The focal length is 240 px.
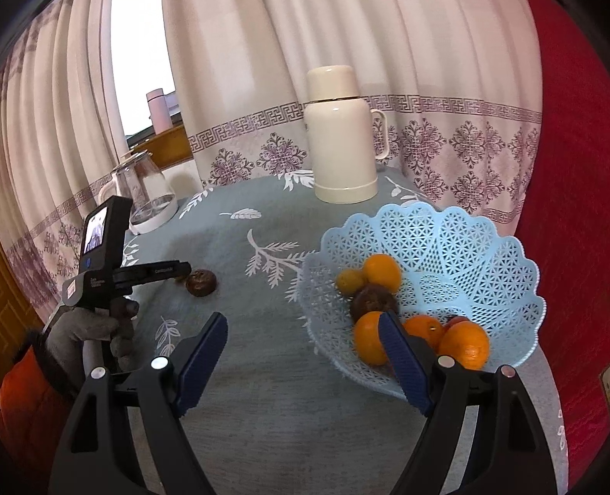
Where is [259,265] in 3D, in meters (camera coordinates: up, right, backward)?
(-0.024, -0.058, -0.301)

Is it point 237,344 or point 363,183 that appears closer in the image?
point 237,344

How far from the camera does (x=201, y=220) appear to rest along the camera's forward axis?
456 mm

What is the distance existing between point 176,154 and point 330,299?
0.704 meters

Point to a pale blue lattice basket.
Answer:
[478, 251]

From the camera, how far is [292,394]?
6.23 inches

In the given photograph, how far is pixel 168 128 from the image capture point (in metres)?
0.606

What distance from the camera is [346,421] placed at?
0.429 ft

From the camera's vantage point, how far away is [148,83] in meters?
0.545

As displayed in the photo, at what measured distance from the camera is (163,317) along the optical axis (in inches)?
9.84

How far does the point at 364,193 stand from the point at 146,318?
398 mm

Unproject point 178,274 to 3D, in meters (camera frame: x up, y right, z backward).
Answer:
(-0.031, -0.147, -0.247)

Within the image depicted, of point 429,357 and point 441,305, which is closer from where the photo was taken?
point 429,357

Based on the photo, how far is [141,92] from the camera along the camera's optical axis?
1.834ft

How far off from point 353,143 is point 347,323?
0.959 ft

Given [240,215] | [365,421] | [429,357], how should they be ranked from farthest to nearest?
[240,215], [365,421], [429,357]

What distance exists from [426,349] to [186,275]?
31.3 centimetres

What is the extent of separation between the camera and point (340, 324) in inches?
7.44
